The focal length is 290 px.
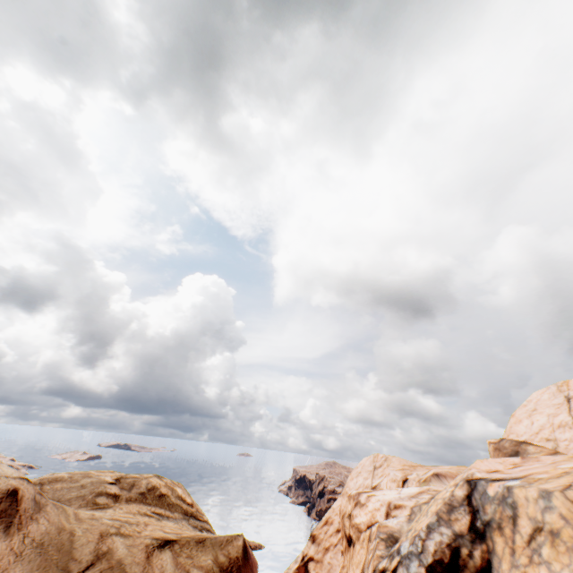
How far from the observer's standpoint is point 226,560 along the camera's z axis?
19.5 ft

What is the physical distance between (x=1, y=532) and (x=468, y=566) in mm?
21224

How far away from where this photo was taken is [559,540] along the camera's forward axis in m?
12.7

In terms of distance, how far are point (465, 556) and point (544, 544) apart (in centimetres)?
463

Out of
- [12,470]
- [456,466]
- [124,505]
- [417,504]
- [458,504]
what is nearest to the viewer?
[12,470]

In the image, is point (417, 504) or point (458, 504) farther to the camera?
point (417, 504)

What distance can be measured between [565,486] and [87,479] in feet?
68.8

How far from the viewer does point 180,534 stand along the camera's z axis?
671cm

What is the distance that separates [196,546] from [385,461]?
66.2 meters

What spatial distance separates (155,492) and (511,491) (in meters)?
18.2

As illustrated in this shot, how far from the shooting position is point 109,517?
6941 mm

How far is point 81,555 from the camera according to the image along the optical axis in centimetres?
539

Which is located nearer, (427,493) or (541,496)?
(541,496)

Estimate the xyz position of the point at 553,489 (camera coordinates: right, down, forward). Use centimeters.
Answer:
(1310, 994, 1405)

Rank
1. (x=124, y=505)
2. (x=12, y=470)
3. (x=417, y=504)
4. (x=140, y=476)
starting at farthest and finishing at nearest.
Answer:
(x=417, y=504), (x=140, y=476), (x=124, y=505), (x=12, y=470)

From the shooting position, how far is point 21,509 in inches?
225

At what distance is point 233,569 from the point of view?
580 centimetres

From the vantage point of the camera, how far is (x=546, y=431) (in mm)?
34844

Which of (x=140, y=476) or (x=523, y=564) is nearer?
(x=140, y=476)

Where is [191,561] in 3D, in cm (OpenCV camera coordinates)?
(-188, 544, 566)

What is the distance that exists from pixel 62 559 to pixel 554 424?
47.9m

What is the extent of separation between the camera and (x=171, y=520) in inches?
324

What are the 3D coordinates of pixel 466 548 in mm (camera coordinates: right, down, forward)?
(10223, 14839, 16234)
